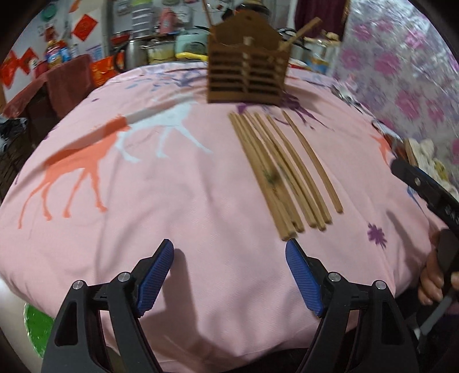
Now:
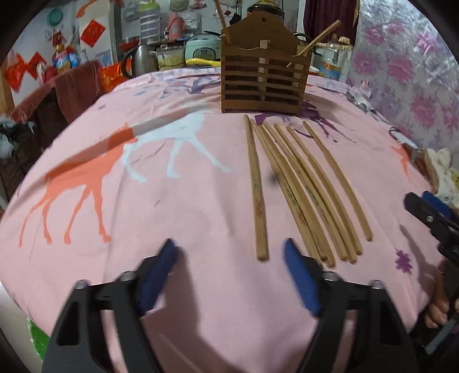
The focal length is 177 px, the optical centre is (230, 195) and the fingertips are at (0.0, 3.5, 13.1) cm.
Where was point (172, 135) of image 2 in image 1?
[161, 123]
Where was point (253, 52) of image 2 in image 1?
[237, 48]
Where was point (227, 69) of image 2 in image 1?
[212, 63]
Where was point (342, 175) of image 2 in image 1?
[315, 156]
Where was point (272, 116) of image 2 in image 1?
[253, 106]
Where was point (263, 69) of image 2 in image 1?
[246, 63]
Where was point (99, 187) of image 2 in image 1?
[96, 168]
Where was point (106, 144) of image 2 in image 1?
[102, 132]
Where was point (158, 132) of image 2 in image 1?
[149, 121]
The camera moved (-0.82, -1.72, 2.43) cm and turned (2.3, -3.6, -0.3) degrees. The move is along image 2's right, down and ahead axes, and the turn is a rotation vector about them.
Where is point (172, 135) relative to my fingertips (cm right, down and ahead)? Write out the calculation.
Match in image 1: (161, 123)
Lens distortion: too large to triangulate
Depth: about 22.0 cm
Right of the camera: about -7.8 cm
Down from the camera: about -8.1 cm
From the fingertips = (right, down, depth) - fingertips = (-7.8, -8.1, 22.0) - (0.0, 3.5, 13.1) = (-7.8, -11.6, 8.9) cm
Between the fingers? no
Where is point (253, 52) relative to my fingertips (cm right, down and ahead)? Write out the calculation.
Match in image 1: (237, 48)
Lens distortion: too large to triangulate
Depth: about 19.9 cm
Right of the camera: about 3.5 cm
Down from the camera: about -21.4 cm
From the fingertips = (right, down, depth) - fingertips = (3.5, -21.4, 19.9) - (0.0, 3.5, 13.1) = (3.5, -24.9, 6.8) cm
Between the fingers? no
